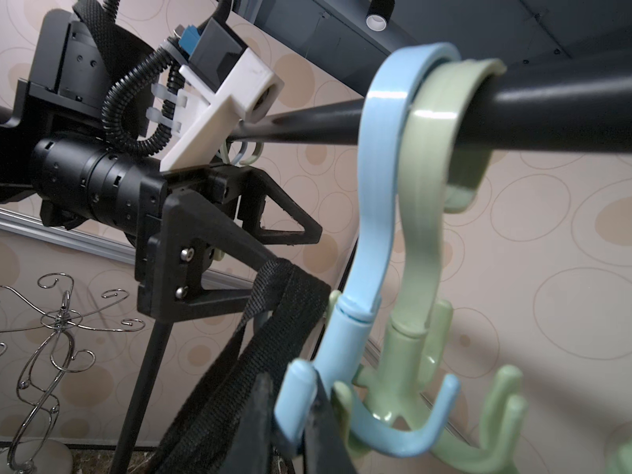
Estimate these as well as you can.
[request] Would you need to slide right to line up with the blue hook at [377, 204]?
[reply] Yes.
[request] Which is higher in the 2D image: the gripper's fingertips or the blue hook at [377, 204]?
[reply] The blue hook at [377, 204] is higher in the 2D image.
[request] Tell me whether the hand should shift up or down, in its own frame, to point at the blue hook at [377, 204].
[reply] It's up in the gripper's frame.
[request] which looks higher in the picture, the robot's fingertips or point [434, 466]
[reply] In the picture, the robot's fingertips appear higher than point [434, 466].
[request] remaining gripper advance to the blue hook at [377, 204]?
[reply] It's 0.6 cm.
